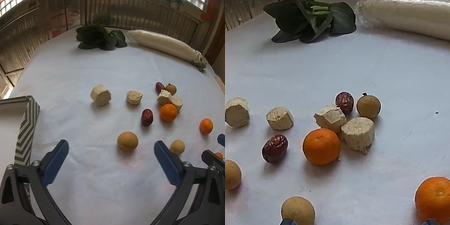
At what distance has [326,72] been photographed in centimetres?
31.1

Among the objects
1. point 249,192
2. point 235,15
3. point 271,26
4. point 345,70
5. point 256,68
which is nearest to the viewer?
point 249,192

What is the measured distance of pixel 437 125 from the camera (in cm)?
21.5

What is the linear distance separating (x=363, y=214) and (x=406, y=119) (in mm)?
107

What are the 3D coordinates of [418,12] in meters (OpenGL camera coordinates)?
(0.120, 0.164, -0.333)

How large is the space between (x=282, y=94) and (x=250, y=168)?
0.358 feet

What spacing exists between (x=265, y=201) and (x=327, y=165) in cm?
6.3

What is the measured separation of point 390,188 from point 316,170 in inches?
2.57

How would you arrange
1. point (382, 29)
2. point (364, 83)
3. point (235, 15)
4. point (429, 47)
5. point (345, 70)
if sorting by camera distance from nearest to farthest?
1. point (364, 83)
2. point (345, 70)
3. point (429, 47)
4. point (382, 29)
5. point (235, 15)

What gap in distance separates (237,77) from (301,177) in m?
0.235

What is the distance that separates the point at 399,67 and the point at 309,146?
0.171m

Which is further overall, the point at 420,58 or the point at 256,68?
the point at 256,68

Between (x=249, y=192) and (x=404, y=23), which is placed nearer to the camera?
(x=249, y=192)

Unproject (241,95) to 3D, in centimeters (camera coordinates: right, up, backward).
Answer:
(-13.2, 2.8, -31.0)

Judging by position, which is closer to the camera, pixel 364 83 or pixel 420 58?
pixel 364 83

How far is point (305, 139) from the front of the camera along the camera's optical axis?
0.198 meters

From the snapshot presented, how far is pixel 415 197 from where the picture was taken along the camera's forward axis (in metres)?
0.152

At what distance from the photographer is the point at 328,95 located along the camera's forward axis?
0.895 feet

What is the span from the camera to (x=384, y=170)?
18.7 cm

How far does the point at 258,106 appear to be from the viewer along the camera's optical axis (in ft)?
0.927

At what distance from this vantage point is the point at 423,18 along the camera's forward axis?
334 millimetres

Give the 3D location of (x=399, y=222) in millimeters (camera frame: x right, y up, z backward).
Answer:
(44, -78, -152)

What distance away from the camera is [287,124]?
0.783 feet
